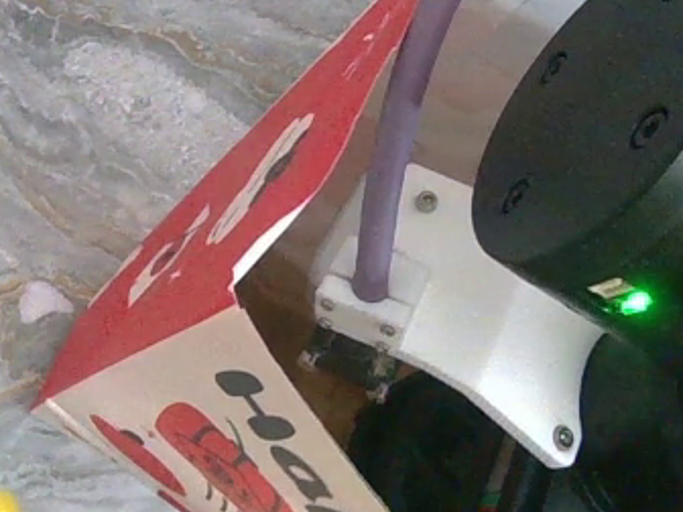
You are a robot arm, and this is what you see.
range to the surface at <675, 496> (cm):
17.6
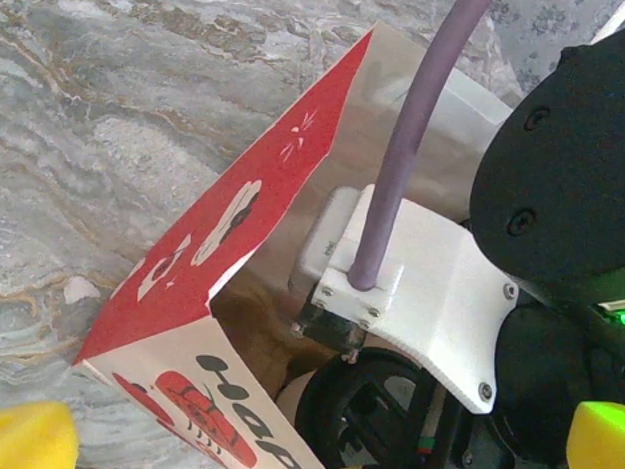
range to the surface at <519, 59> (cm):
75.8
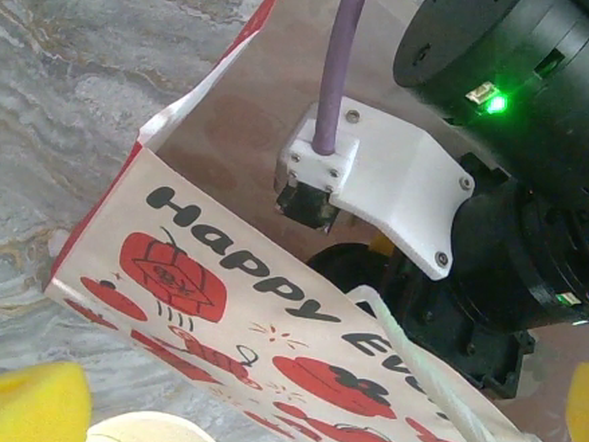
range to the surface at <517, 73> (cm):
10.8
